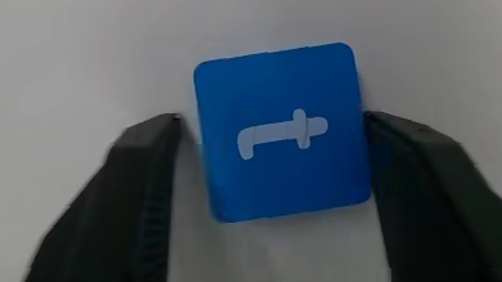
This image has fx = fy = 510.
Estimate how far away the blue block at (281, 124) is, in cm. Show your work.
Real span ≈ 3.1 cm
Edges: (272, 53), (294, 212)
Span in pixels = √((294 − 272)² + (212 − 53)²) = 161 px
Distance from the camera = focal length × real span / span in pixels = 510 × 3.1 / 161 = 9.8 cm
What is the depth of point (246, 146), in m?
0.099
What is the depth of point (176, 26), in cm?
11.7
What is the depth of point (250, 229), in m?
0.113
